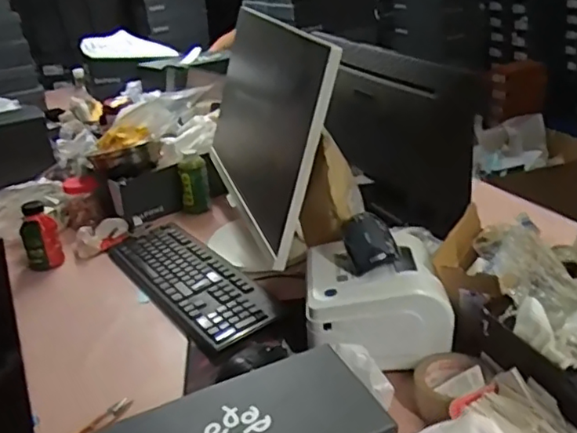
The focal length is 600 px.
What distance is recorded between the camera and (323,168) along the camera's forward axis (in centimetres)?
85.9

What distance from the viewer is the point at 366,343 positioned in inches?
31.77

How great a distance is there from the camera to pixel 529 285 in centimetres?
75.6

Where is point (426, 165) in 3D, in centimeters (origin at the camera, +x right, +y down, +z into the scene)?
(21.4, -8.0, 92.4)

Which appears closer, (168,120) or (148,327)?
(148,327)

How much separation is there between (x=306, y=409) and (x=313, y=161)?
35.4 centimetres

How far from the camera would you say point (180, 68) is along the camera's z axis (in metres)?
1.648

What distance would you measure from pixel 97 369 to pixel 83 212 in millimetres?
458

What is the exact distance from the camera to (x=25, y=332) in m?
0.979

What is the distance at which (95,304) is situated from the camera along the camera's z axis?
3.457ft

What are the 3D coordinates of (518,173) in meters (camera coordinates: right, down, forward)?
(0.797, -0.148, 2.053)

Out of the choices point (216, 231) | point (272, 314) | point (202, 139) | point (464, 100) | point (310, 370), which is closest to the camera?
point (310, 370)

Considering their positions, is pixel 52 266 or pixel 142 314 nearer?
pixel 142 314

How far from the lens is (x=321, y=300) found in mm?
802

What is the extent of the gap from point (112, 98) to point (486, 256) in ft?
3.610

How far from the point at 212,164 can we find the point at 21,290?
49.8 cm

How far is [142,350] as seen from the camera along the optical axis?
920 mm

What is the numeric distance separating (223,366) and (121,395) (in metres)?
0.143

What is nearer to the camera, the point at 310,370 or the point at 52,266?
the point at 310,370

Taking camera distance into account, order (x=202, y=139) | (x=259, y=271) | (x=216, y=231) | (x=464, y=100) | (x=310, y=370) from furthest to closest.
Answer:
(x=202, y=139)
(x=216, y=231)
(x=259, y=271)
(x=464, y=100)
(x=310, y=370)

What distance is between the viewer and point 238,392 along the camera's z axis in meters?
0.692

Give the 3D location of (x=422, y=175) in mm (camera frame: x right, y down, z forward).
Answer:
(210, -65, 937)

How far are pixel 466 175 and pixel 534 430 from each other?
38.9cm
